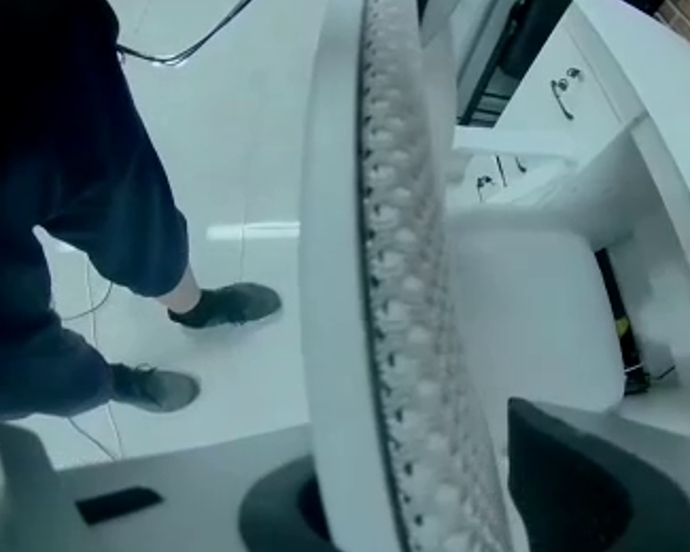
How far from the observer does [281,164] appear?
3.351 feet

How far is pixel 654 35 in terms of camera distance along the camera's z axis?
13.09 inches

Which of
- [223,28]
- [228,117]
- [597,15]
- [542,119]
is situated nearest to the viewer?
[597,15]

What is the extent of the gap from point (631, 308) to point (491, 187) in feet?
2.10

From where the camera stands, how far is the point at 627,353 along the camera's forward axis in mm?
777

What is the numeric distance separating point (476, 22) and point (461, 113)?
1.124ft

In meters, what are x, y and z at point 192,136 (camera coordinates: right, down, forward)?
(-0.533, -0.441, 1.052)

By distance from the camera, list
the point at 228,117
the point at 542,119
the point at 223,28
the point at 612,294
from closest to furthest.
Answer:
1. the point at 542,119
2. the point at 612,294
3. the point at 228,117
4. the point at 223,28

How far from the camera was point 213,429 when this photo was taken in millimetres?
794

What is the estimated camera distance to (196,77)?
1143mm

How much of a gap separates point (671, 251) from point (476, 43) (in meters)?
0.86

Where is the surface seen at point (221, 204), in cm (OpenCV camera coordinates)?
(-37.0, -20.1, 97.6)

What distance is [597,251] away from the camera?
89.2 centimetres

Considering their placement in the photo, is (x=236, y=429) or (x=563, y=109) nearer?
(x=563, y=109)

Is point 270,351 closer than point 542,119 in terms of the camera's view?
No

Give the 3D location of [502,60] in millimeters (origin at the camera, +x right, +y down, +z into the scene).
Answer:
(419, -649, 743)

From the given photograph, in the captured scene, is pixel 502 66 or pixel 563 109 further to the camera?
pixel 502 66

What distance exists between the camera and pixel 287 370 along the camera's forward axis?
83.6 cm

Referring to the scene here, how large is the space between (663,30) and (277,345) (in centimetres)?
122.6

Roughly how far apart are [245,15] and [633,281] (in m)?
1.96

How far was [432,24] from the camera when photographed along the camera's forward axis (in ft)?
0.44

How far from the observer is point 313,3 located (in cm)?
133.5

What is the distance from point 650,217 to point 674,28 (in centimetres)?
64.1
